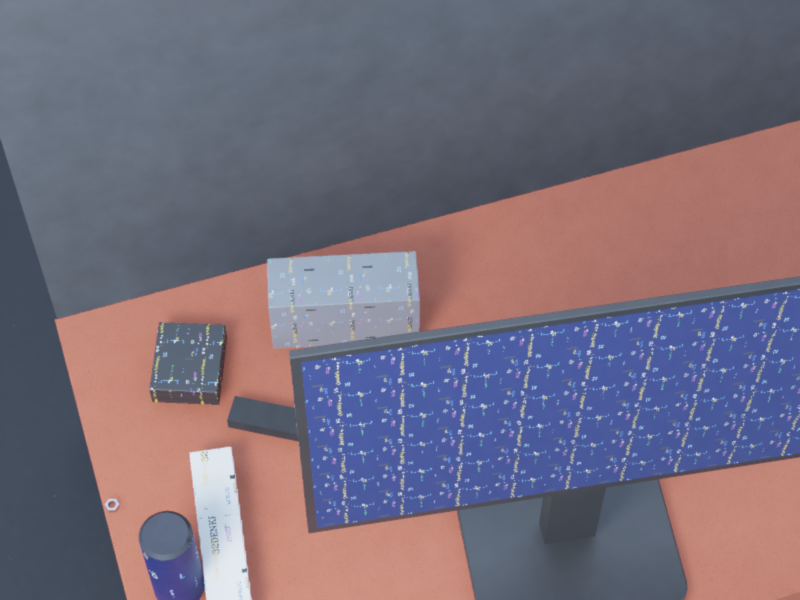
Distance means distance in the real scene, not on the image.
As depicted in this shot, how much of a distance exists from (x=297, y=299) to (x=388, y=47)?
1.636 ft

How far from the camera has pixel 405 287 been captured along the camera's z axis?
1.928 metres

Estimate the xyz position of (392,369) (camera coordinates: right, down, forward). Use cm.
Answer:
(-0.6, 5.8, 146.7)

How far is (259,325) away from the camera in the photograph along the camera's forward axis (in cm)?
200.6

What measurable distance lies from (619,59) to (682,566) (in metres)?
0.877

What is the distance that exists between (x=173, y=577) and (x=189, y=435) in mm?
223

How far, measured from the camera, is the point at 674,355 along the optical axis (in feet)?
5.016

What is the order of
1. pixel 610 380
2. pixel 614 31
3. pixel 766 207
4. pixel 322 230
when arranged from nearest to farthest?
1. pixel 610 380
2. pixel 766 207
3. pixel 614 31
4. pixel 322 230

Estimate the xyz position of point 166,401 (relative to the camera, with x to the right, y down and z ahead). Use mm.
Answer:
(-258, 112, 1949)

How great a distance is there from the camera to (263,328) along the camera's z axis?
200.3 centimetres

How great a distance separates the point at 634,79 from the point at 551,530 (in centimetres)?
90.4

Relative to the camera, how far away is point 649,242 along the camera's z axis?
206.6cm

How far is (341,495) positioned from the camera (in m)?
1.650

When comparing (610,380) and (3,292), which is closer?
(610,380)

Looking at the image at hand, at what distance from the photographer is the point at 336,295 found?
192.3cm

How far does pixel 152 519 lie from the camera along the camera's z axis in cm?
173.0

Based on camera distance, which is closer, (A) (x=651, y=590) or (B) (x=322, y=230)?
(A) (x=651, y=590)
